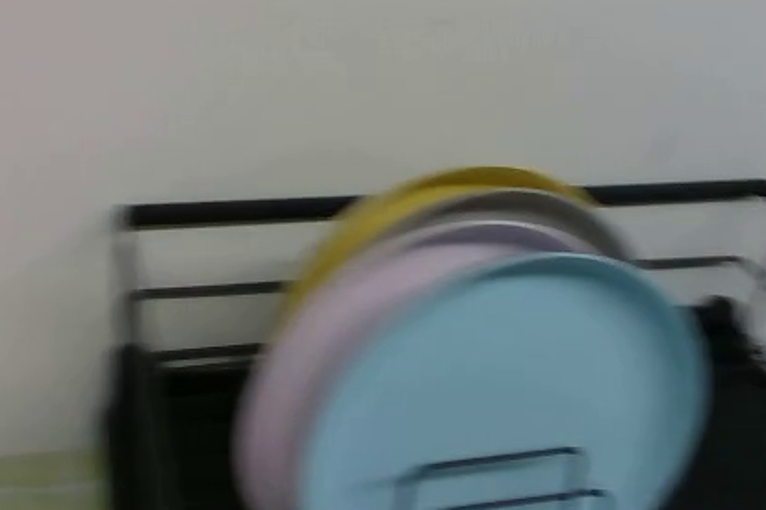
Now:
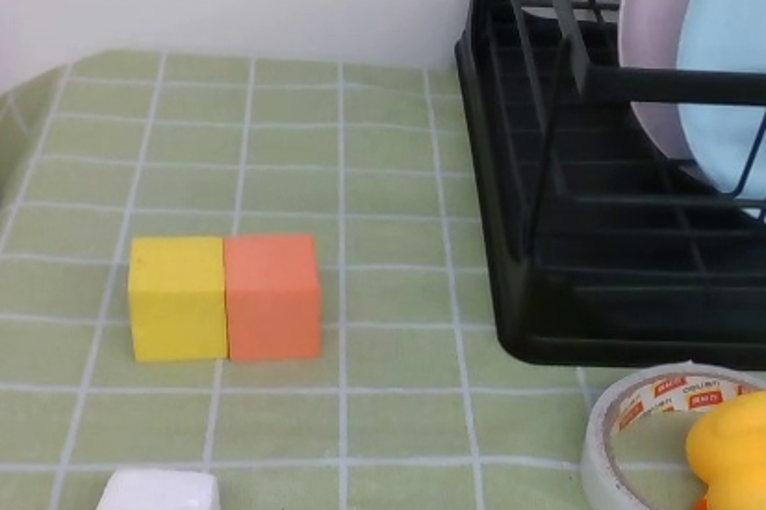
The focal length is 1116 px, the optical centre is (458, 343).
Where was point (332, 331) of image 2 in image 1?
out of view
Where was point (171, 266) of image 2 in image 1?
out of view
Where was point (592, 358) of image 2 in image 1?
out of view
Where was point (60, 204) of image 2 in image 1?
out of view
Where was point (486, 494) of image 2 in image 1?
out of view
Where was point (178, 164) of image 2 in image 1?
out of view
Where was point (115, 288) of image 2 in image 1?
out of view
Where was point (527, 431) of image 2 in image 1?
out of view
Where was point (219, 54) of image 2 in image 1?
out of view
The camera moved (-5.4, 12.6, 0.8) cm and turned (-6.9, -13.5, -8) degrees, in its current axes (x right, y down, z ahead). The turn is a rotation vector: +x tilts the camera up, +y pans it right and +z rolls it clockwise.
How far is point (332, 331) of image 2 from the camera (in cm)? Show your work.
Same point in image 1: out of view, so can't triangulate
Depth by eye ≈ 47.6 cm
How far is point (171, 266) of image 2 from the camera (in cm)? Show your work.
Same point in image 1: out of view, so can't triangulate
Depth by eye ≈ 44.0 cm
